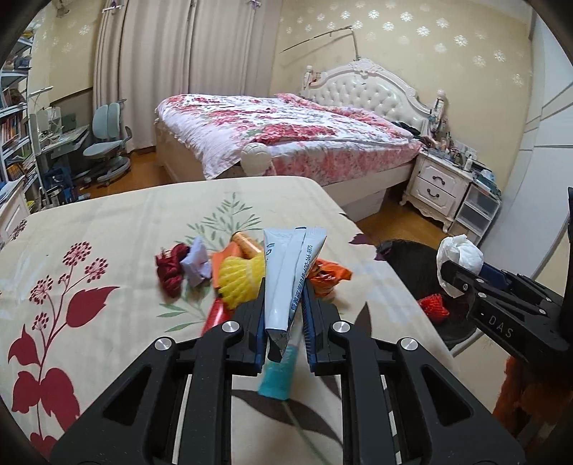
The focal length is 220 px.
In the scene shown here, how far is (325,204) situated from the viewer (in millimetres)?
396

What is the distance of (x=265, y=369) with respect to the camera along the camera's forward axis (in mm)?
156

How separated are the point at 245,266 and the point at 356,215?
1.378 metres

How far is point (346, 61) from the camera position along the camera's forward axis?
2083 millimetres

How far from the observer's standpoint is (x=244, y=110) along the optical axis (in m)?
1.203

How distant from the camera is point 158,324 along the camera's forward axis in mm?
171

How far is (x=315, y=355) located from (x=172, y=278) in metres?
0.184

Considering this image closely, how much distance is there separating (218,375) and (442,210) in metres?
2.029

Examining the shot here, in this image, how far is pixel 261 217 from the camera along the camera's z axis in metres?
0.331

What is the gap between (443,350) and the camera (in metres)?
0.183

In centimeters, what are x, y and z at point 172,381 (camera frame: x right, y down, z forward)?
(-3.7, 4.8, 5.1)

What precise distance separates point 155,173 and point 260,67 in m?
2.159

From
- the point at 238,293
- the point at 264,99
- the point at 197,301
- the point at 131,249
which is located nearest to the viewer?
the point at 238,293

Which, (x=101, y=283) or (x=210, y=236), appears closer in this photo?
(x=101, y=283)

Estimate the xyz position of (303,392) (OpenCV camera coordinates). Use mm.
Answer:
(13, 132, 144)

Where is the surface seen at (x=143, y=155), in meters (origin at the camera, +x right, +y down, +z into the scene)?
(-1.789, -0.941, 2.210)

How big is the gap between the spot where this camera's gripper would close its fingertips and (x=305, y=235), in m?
0.035

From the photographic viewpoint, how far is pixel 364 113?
1762mm

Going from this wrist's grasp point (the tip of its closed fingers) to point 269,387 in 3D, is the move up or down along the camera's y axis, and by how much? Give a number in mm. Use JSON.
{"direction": "down", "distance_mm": 89}

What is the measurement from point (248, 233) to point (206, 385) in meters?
0.256

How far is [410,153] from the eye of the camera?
1466mm

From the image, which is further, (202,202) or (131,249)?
(202,202)

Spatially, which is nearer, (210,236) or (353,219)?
(210,236)

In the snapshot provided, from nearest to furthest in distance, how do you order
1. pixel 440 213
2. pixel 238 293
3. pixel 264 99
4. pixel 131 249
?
pixel 238 293
pixel 131 249
pixel 440 213
pixel 264 99

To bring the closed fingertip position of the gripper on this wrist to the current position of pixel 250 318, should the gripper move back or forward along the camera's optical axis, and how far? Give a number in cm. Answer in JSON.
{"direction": "back", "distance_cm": 4.5}

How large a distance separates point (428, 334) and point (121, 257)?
39.0cm

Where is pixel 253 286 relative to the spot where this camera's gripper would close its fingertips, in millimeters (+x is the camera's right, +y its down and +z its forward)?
(-27, 10, 43)
